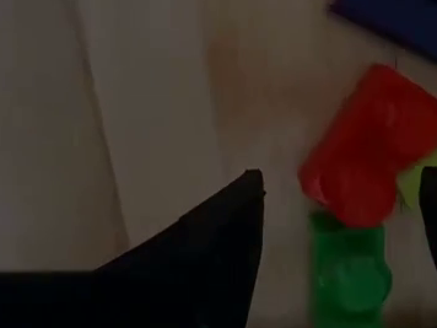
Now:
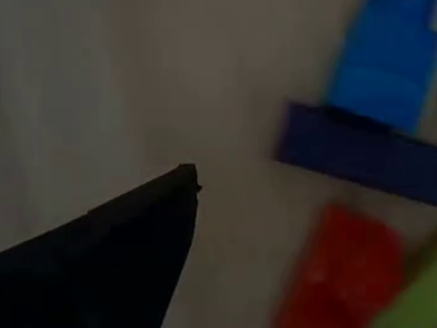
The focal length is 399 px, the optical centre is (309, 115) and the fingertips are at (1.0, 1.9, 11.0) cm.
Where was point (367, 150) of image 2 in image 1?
[424, 15]
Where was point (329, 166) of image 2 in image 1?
[384, 24]
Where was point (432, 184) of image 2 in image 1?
out of view
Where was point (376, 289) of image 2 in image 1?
[419, 138]
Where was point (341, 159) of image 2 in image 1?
[397, 19]
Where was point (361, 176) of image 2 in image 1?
[412, 39]
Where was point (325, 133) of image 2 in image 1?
out of view
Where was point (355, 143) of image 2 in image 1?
[413, 5]
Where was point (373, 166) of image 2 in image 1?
[427, 32]
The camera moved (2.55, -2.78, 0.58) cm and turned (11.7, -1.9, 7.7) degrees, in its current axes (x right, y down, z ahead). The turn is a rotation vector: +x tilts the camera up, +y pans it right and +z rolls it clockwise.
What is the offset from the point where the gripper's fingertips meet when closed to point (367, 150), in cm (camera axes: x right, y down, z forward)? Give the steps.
Same point in image 1: (424, 15)
Lens distortion: small
Without the rotation = (424, 15) rotated by (-11.7, 1.9, -7.7) degrees = (426, 83)
Shift in y = 83 - 150 = -67 px
Pixels from centre = 83 - 115 = -32 px
Depth = (focal length · move down - pixels from centre · move ahead) / shift = (399 · (-2.78) - (-32) · 0.58) / (-67) = (-1109.22 - (-18.56)) / (-67) = -1090.66 / (-67) = 16.3 cm
Right of the camera = (x - centre x) · depth / focal length = (367 - 309) · 16.3 / 399 = 2.4 cm
Down from the camera = (y - centre y) · depth / focal length = (150 - 115) · 16.3 / 399 = 1.4 cm
From the fingertips = (right, down, depth) - fingertips = (2.4, 1.4, 16.3) - (1.0, 1.9, 11.0) = (1.4, -0.5, 5.3) cm
Between the fingers? no
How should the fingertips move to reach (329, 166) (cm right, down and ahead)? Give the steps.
Same point in image 1: (384, 24)
Lens distortion: small
Without the rotation = (384, 24) rotated by (-11.7, 1.9, -7.7) degrees = (388, 97)
Shift in y = 97 - 166 = -69 px
Pixels from centre = 97 - 115 = -18 px
Depth = (focal length · move down - pixels from centre · move ahead) / shift = (399 · (-2.78) - (-18) · 0.58) / (-69) = (-1109.22 - (-10.44)) / (-69) = -1098.78 / (-69) = 15.9 cm
Right of the camera = (x - centre x) · depth / focal length = (329 - 309) · 15.9 / 399 = 0.8 cm
Down from the camera = (y - centre y) · depth / focal length = (166 - 115) · 15.9 / 399 = 2.0 cm
From the fingertips = (right, down, depth) - fingertips = (0.8, 2.0, 15.9) - (1.0, 1.9, 11.0) = (-0.2, 0.1, 4.9) cm
Between the fingers? no
